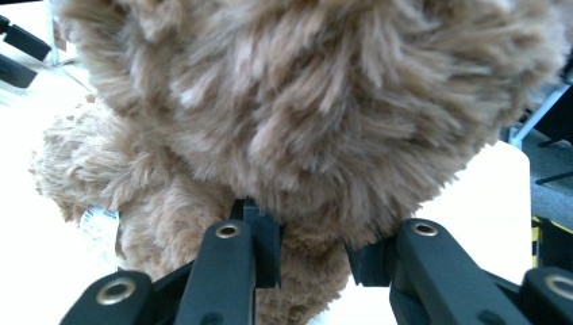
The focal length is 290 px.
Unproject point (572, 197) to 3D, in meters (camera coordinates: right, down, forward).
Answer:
(1.355, 0.159, 1.377)

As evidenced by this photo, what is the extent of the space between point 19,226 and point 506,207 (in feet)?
1.47

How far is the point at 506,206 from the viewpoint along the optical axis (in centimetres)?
31.6

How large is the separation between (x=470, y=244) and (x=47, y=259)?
1.125ft

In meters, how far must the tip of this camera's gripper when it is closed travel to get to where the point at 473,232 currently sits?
0.25

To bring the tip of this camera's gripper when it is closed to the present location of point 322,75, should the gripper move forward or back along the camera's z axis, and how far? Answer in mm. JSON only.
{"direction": "back", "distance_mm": 62}

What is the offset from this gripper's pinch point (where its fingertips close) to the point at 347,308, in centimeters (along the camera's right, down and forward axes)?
(3.6, 9.5, 9.6)

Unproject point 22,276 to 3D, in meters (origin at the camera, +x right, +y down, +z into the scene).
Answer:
(-0.173, 0.074, 0.191)

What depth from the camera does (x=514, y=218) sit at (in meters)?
0.30

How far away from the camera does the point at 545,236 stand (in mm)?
1077

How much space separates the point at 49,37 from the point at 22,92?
0.493 ft

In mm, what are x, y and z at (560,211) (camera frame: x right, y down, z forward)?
(1212, 214, 1285)

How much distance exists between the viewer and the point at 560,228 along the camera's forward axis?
112.0 cm

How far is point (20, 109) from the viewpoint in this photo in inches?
12.05

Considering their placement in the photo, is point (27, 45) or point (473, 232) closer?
point (473, 232)

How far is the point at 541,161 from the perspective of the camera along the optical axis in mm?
1543

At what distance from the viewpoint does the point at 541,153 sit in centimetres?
160.3

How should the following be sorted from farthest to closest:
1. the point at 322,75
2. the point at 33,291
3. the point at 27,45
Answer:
the point at 27,45, the point at 33,291, the point at 322,75

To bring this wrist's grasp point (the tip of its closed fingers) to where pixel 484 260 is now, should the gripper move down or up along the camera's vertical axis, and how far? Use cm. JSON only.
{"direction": "down", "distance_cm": 7.8}

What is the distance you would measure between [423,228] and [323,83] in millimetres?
46

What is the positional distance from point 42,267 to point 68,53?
32.7cm

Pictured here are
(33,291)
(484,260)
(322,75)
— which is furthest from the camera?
(484,260)

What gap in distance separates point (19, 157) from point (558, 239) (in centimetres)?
152.1

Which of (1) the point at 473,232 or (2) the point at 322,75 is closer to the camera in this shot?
(2) the point at 322,75

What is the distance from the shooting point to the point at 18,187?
24.0cm

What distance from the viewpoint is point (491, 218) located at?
0.978 ft
